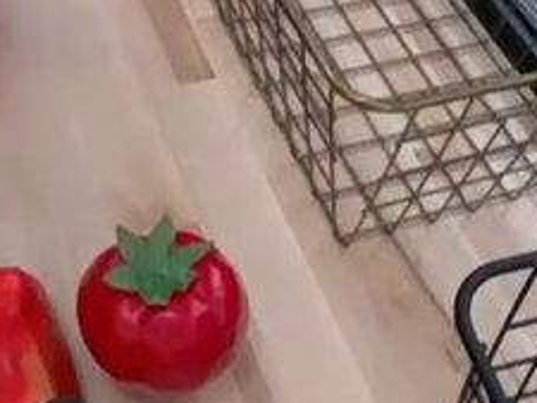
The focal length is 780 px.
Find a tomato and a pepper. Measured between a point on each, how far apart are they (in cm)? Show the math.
Tomato: at (158, 292), depth: about 29.7 cm
Pepper: at (22, 356), depth: about 31.0 cm
Offset across the image: about 6.2 cm
Depth offset = 31.0 - 29.7 = 1.3 cm
Distance = sqrt(offset across the image^2 + depth offset^2) = sqrt(6.2^2 + 1.3^2) = 6.3 cm
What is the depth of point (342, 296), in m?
0.38
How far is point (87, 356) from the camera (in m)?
0.35
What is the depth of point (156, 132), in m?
0.42
